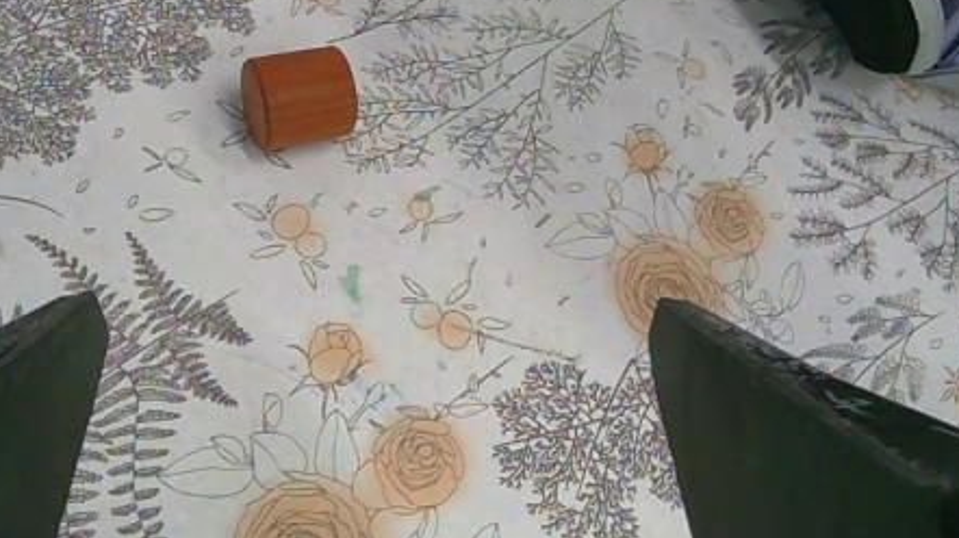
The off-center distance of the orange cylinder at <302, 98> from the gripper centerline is 2.3 cm left.
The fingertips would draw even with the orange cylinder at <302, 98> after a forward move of 12.4 cm.
